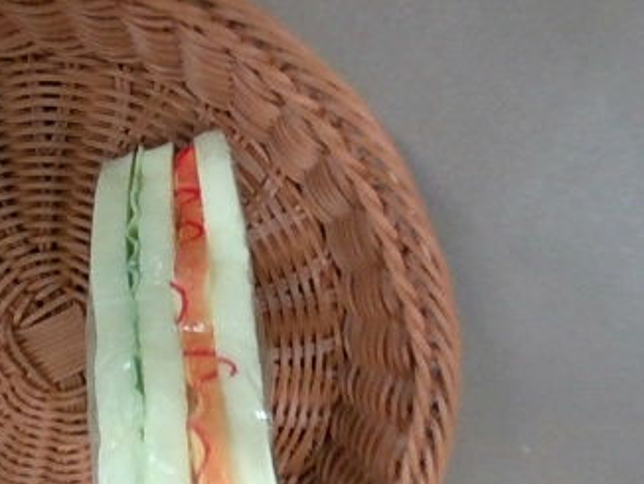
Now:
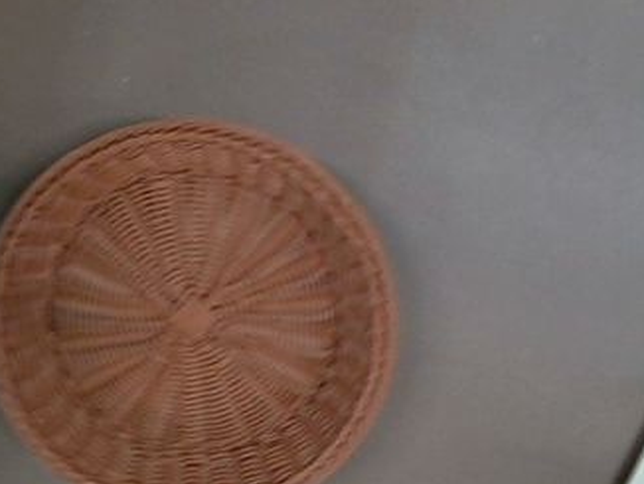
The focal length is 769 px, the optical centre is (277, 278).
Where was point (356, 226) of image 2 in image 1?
[431, 306]
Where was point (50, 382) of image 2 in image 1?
out of view
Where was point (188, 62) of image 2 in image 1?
out of view
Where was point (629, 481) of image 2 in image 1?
out of view
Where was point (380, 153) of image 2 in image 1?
[518, 165]
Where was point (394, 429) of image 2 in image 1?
out of view
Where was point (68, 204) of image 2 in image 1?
out of view
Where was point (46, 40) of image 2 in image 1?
out of view
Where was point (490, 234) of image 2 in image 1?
out of view
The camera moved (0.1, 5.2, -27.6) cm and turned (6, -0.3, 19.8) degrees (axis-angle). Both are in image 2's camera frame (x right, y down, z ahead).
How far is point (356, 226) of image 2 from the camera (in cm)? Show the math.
In image 1: (431, 306)
Lens distortion: small
With the camera's turn undone = (431, 306) rotated by (-6, 0.3, -19.8) degrees = (450, 331)
Shift in y = 331 - 226 = 105 px
Pixels from centre = 331 - 278 = 53 px
Depth = (focal length × move down - pixels from centre × move ahead) / shift = (769 × 5.2 - 53 × (-27.6)) / 105 = (3998.8 - (-1462.8)) / 105 = 5461.6 / 105 = 52.0 cm
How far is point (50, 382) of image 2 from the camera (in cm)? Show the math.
In image 1: out of view, so can't triangulate
Depth by eye ≈ 56.9 cm
